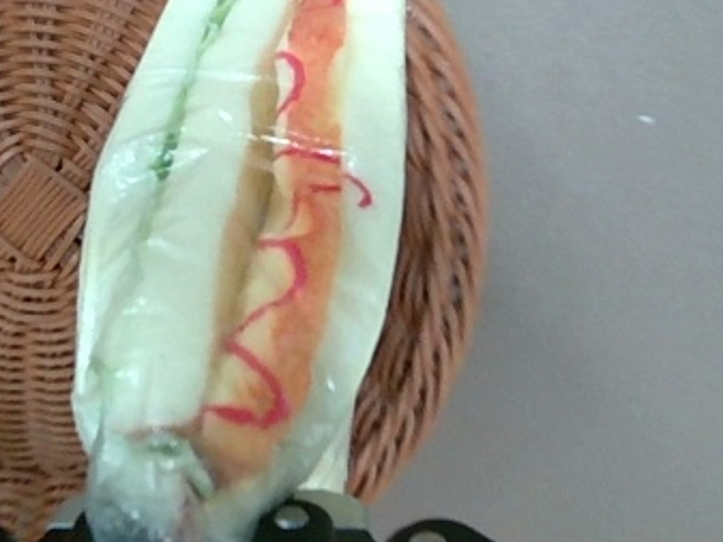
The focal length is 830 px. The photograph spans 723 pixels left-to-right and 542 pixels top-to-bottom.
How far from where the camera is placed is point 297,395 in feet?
0.411

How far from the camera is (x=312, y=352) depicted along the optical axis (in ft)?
0.420

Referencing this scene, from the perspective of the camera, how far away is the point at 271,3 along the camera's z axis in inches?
5.81

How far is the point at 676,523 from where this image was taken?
1.129 feet

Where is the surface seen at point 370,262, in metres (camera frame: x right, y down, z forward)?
(0.001, -0.002, 0.135)

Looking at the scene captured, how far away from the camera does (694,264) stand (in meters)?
0.308

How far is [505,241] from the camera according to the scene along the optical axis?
0.997 feet

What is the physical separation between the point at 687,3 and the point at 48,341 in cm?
25.0

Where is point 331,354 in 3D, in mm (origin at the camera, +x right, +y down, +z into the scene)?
(-5, 13, 130)

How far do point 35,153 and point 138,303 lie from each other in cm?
17.7

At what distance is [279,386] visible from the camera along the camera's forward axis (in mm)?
123

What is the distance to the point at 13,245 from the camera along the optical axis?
0.932 feet

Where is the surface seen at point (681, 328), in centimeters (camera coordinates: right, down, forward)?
(11.6, 2.0, 31.7)

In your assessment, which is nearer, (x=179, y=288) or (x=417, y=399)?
(x=179, y=288)

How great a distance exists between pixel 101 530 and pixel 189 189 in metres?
0.051

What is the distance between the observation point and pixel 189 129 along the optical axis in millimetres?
135

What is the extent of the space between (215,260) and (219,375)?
18mm

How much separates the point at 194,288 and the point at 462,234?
0.136m

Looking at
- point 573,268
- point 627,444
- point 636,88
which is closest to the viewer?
point 636,88

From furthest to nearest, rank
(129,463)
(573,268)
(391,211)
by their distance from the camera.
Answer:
(573,268) → (391,211) → (129,463)

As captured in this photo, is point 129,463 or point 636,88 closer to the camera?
point 129,463

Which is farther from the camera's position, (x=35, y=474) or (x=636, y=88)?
(x=35, y=474)

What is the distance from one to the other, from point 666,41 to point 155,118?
0.205m
